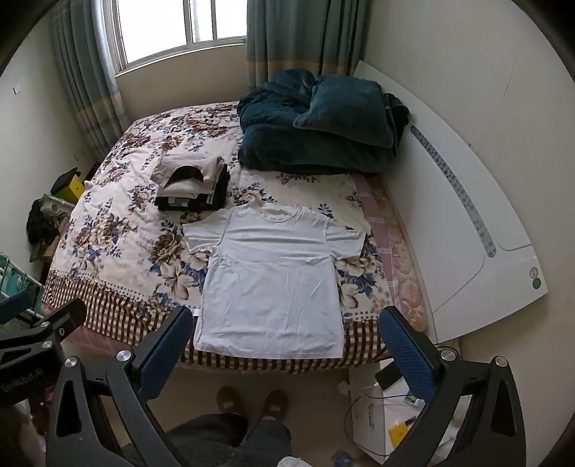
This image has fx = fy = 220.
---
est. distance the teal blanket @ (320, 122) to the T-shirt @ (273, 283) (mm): 672
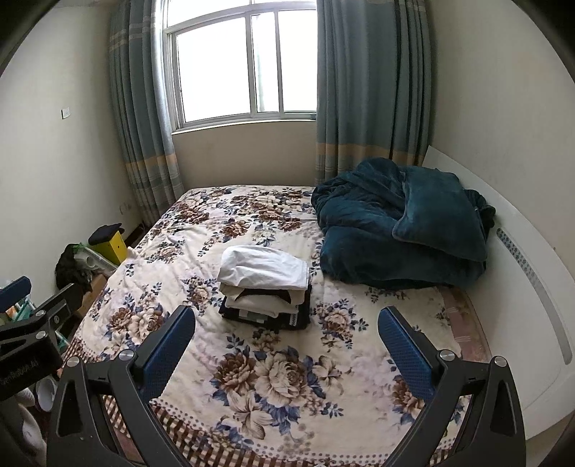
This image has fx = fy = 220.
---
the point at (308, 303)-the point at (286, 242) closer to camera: point at (308, 303)
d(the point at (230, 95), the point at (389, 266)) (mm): 1860
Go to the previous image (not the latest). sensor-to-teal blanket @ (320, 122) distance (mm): 817
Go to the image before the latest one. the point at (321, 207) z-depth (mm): 944
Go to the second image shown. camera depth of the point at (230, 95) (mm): 1606
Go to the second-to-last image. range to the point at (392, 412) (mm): 530
